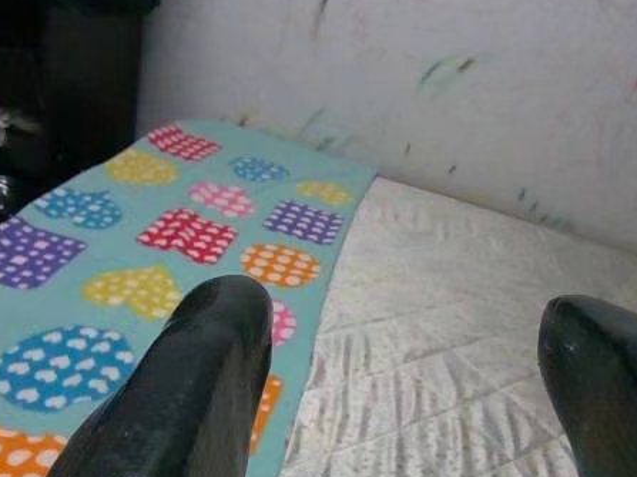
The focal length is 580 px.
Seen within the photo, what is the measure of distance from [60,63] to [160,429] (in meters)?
1.212

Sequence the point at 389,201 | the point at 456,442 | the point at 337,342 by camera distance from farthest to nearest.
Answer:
the point at 389,201
the point at 337,342
the point at 456,442

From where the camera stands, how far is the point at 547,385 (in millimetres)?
102

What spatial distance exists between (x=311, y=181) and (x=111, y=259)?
0.509 m

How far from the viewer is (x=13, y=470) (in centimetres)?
51.6

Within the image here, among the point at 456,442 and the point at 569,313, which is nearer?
the point at 569,313

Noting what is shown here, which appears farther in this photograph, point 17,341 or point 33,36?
point 33,36

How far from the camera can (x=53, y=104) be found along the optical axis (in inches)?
45.42

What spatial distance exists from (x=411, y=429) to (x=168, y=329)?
623mm

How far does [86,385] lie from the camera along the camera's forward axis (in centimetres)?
62.1

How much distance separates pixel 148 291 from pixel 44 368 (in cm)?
18.4

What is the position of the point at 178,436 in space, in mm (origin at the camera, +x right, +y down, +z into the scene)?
(-15, 21, 61)

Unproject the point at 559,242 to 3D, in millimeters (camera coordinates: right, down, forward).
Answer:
(555, 9, 1290)

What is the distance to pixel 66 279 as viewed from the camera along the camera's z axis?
779 millimetres

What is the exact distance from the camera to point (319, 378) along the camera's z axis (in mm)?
705

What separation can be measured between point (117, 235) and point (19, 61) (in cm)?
44.0

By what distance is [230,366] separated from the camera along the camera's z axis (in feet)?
0.244

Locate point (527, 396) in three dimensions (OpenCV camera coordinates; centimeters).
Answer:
(28.6, 21.6, 75.5)

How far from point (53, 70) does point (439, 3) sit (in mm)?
782

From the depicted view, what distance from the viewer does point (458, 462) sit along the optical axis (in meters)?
0.623

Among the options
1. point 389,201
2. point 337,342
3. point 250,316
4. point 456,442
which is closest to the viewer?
point 250,316

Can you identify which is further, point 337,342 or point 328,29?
point 328,29

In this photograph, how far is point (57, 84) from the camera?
45.20 inches
